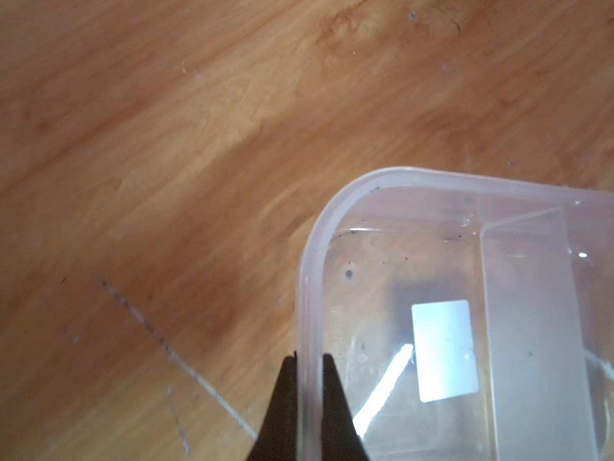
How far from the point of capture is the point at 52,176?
142 millimetres

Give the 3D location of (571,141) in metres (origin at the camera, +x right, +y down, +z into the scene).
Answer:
(0.186, -0.059, 0.180)

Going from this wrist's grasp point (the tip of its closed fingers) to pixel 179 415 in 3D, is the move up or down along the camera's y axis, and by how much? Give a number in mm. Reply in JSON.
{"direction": "down", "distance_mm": 40}

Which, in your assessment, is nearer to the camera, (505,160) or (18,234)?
(18,234)

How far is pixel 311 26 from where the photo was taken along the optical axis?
17.2cm

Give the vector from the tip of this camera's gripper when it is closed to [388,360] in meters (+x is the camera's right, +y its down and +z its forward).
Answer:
(0.044, 0.019, 0.047)

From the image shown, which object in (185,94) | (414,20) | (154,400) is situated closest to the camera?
(154,400)

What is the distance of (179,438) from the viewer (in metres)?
0.132

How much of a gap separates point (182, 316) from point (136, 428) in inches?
2.07

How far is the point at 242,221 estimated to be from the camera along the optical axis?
0.490ft

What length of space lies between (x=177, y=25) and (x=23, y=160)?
0.116 metres

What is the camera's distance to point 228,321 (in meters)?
0.141

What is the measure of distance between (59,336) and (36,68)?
0.474 ft

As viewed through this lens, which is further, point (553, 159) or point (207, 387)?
point (553, 159)

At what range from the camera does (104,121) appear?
0.490 ft

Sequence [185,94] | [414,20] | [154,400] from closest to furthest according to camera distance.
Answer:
[154,400] → [185,94] → [414,20]

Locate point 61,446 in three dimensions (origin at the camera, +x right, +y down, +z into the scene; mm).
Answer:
(-118, 96, 126)

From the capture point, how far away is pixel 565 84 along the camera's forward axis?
0.186 meters

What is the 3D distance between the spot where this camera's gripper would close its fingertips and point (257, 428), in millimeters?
67

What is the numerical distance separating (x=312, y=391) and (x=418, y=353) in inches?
3.57

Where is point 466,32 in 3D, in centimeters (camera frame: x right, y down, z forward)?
(11.6, -13.5, 18.4)

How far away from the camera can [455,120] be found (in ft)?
0.567

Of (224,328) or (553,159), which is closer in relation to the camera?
(224,328)

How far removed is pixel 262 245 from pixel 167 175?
0.067m

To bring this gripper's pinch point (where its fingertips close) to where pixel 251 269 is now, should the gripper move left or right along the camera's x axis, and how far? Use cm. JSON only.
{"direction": "left", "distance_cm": 3.2}

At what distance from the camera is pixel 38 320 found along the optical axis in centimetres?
13.2

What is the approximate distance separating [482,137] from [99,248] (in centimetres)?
24.2
